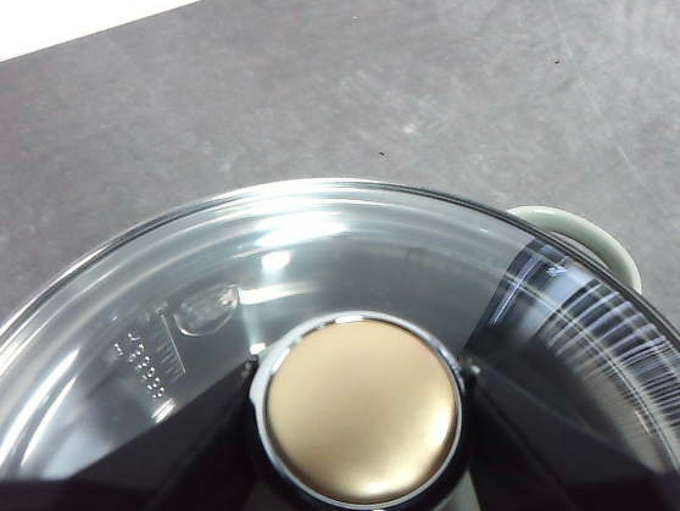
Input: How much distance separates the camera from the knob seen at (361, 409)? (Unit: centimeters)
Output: 10.4 cm
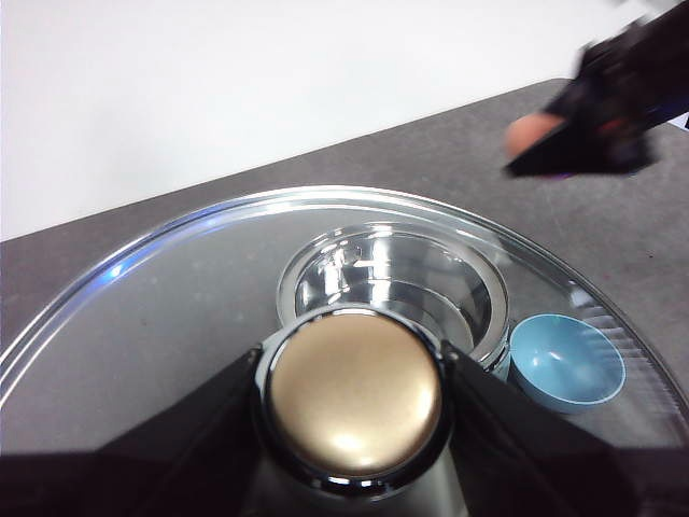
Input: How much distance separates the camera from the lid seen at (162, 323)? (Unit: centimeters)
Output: 62.4 cm
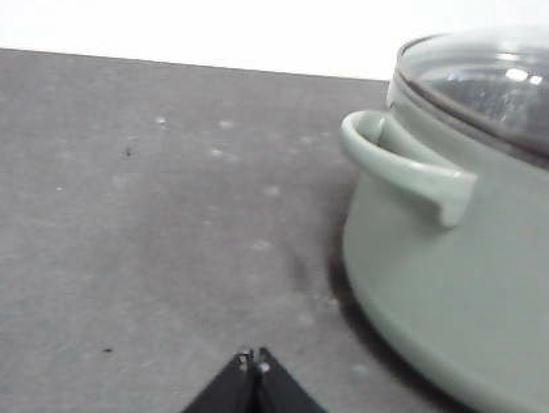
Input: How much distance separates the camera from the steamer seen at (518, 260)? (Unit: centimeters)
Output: 23.6 cm
